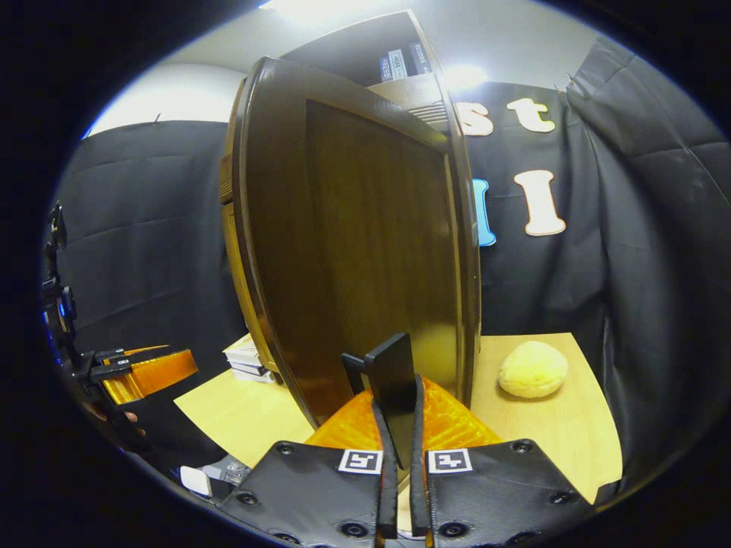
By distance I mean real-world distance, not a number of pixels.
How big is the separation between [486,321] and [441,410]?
0.947m

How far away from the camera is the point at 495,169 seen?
80.4 centimetres

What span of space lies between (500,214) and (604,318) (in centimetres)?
64.2

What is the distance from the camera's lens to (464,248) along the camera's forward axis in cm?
30.2

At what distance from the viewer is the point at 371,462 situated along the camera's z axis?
58 mm

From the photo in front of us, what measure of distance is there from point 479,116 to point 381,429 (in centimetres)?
122.0

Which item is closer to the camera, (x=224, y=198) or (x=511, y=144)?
(x=224, y=198)

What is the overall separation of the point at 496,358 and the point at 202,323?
1.372 metres

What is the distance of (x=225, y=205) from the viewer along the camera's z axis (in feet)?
1.662

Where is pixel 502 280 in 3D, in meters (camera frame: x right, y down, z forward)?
(0.536, 0.027, 0.855)

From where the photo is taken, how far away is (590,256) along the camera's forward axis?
63.2 cm

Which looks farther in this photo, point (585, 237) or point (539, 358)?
point (585, 237)

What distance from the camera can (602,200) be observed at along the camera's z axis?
0.550 m

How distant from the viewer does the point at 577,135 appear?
22.38 inches

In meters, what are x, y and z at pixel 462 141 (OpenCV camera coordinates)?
(0.127, -0.214, 0.275)

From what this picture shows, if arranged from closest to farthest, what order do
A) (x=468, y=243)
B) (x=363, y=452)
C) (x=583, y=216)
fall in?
1. (x=363, y=452)
2. (x=468, y=243)
3. (x=583, y=216)

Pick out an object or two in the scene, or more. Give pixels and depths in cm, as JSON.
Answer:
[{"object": "bun", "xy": [532, 369], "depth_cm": 38.4}]

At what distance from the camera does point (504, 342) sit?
0.685 m
